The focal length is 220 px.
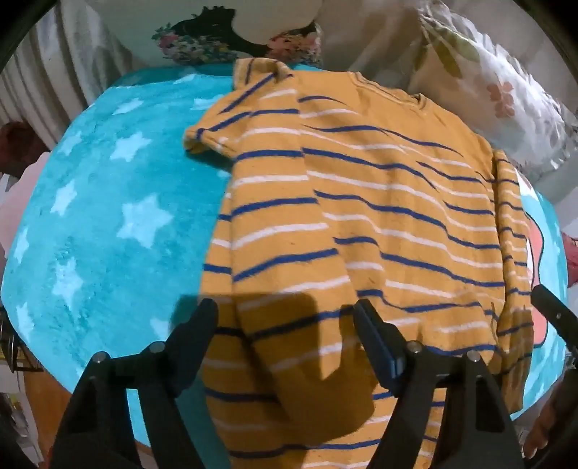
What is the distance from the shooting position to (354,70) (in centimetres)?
29.3

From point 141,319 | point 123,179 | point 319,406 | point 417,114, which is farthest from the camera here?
point 417,114

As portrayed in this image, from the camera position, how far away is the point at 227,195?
0.163 meters

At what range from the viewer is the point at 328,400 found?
0.321 feet

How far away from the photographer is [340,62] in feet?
0.943

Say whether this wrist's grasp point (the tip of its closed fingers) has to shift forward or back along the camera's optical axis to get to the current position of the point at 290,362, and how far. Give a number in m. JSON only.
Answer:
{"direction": "back", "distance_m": 0.023}

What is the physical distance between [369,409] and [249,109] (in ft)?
0.827

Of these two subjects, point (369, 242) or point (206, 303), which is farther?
point (369, 242)

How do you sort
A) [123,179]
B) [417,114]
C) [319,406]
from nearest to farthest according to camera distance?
1. [319,406]
2. [123,179]
3. [417,114]

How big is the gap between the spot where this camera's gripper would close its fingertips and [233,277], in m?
0.035

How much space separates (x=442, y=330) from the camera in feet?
0.398

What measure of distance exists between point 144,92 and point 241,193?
0.275m

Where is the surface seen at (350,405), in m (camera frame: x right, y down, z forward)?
(0.037, 0.088, 0.097)

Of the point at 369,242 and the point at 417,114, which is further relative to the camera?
the point at 417,114

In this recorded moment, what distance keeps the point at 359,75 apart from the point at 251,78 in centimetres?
16.6

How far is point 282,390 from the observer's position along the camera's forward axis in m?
0.103

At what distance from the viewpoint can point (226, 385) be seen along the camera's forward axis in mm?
105

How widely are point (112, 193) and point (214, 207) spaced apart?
113 millimetres

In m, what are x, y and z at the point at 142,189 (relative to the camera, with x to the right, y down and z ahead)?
(-0.127, -0.052, 0.166)

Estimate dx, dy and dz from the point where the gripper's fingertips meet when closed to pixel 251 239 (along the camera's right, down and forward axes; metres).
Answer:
(-0.020, -0.039, 0.004)

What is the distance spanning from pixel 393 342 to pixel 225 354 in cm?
9.0

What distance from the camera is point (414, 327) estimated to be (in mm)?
118

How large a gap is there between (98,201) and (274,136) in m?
0.179

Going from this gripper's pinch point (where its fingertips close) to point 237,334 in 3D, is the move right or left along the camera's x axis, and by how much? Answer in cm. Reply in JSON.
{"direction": "left", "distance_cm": 2.7}

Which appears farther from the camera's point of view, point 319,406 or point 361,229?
point 361,229

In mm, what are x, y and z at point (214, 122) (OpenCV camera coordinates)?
(-62, -111, 169)

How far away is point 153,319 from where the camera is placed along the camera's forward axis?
13.1 centimetres
